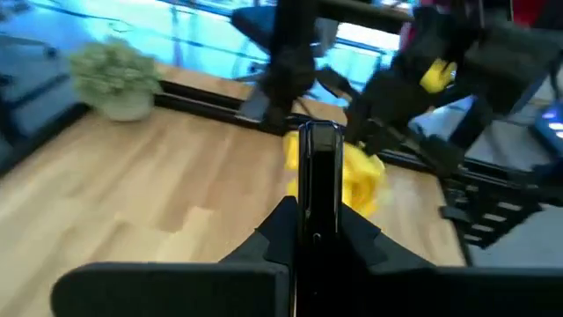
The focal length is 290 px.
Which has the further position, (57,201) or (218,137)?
(218,137)

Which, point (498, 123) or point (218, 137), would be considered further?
point (498, 123)

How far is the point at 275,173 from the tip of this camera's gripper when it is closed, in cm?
44.1

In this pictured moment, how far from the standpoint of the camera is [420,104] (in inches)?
12.43

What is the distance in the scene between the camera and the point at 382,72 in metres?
0.331

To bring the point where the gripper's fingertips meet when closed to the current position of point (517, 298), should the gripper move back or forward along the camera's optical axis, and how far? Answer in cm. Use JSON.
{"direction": "back", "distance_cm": 7.4}

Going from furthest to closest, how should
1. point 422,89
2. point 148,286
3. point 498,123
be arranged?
point 498,123
point 422,89
point 148,286

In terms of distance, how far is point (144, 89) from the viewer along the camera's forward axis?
0.530 meters

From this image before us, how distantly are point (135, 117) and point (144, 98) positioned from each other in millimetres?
45

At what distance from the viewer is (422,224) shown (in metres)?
0.543

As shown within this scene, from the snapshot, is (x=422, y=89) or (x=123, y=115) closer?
(x=422, y=89)

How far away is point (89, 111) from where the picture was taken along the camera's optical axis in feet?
1.907

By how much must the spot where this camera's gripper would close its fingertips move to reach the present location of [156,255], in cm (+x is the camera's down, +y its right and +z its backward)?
(11.0, -18.6, -28.0)

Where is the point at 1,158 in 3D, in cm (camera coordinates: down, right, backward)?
(-0.5, -43.8, -43.7)

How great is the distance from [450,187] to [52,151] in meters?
0.820

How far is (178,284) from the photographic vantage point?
35mm

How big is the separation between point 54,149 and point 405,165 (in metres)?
0.705

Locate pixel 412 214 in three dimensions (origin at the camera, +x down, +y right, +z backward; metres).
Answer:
(0.103, 0.252, -0.557)

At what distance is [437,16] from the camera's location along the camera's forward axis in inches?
11.29

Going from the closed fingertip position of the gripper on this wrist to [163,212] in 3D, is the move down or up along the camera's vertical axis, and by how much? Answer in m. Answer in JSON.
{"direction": "down", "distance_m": 0.060}

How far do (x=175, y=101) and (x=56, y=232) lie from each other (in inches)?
13.56

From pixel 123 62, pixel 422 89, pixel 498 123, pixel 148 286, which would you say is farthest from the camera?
pixel 498 123

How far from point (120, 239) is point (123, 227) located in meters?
0.019

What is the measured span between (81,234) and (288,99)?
0.404 metres

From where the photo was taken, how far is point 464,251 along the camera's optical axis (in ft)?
1.681

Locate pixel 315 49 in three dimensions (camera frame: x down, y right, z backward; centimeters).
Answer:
(-20.8, 5.8, -52.8)

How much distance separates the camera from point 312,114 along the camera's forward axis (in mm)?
675
